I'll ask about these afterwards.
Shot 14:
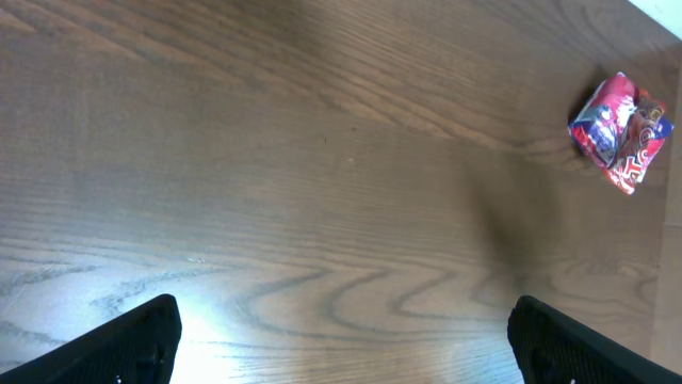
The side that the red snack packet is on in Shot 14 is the right.
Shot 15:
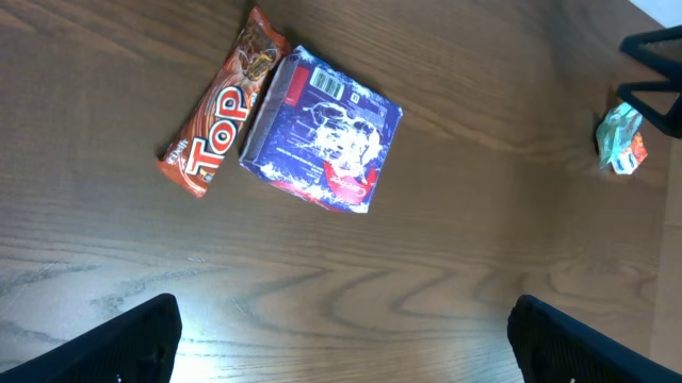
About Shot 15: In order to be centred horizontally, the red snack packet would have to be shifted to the right.
